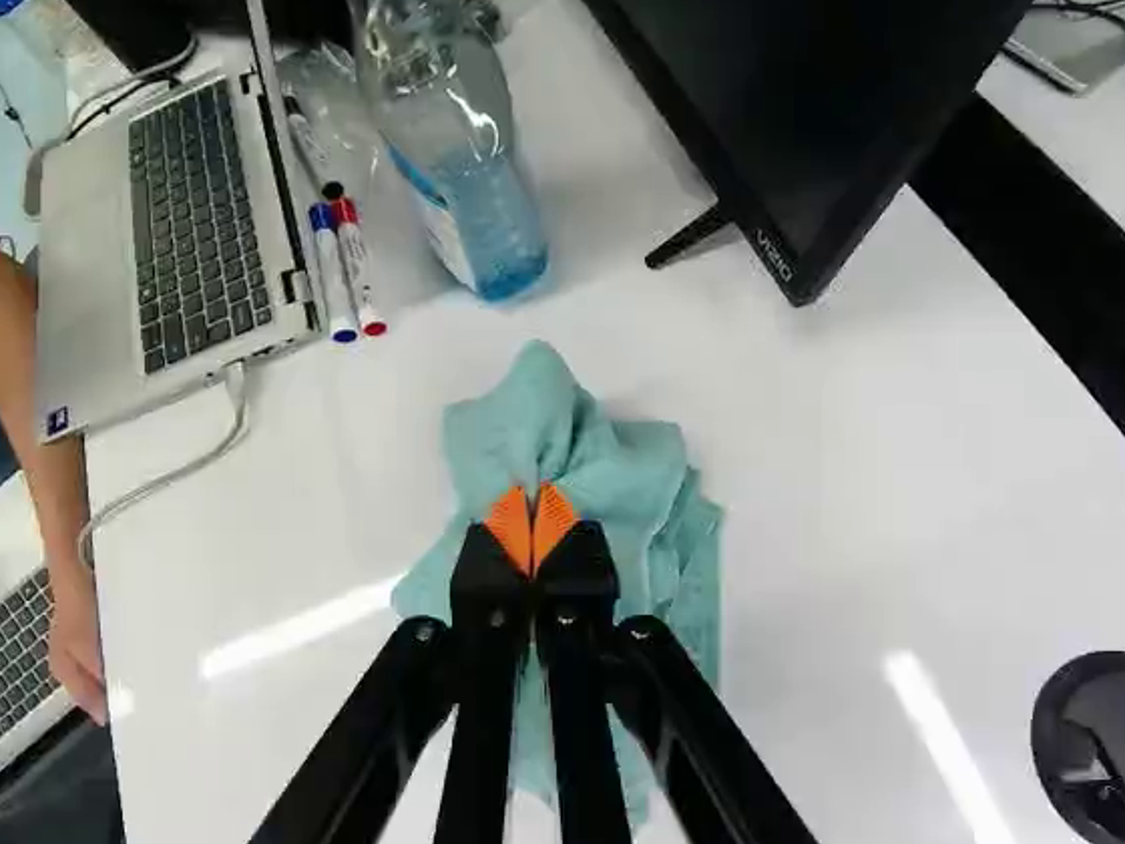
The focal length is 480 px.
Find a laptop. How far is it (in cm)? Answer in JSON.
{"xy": [179, 274], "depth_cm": 36.3}
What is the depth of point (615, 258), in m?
0.33
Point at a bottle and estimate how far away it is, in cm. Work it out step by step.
Position in the image: (430, 69)
Edge pixels: (378, 127), (502, 76)
Apparent size = sqrt((502 - 378)^2 + (127 - 76)^2) = 134 px
True size ≈ 6.2 cm
Depth = focal length * true size / apparent size = 480 * 6.2 / 134 = 22.2 cm
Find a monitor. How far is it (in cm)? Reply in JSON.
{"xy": [804, 55], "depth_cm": 18.2}
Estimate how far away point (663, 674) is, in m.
0.11
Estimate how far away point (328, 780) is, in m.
0.09
